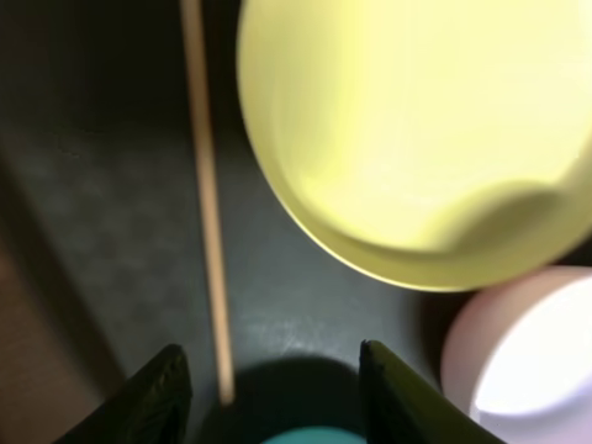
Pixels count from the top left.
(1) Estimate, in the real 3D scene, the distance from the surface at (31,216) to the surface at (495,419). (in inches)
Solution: The 3D distance between the surface at (31,216) and the surface at (495,419) comes to 9.8 inches.
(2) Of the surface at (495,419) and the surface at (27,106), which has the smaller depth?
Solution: Out of the surface at (495,419) and the surface at (27,106), closest to the camera is the surface at (27,106).
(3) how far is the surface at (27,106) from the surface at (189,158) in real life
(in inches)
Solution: The straight-line distance between the surface at (189,158) and the surface at (27,106) is 2.7 inches.
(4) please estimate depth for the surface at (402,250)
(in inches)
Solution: Looking through the camera, the surface at (402,250) is about 7.5 inches away.
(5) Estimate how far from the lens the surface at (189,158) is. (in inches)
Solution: Looking through the camera, the surface at (189,158) is about 6.8 inches away.
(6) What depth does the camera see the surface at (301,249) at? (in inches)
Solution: Along the camera's viewing axis, the surface at (301,249) is 7.4 inches out.
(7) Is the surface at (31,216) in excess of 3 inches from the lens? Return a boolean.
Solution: true
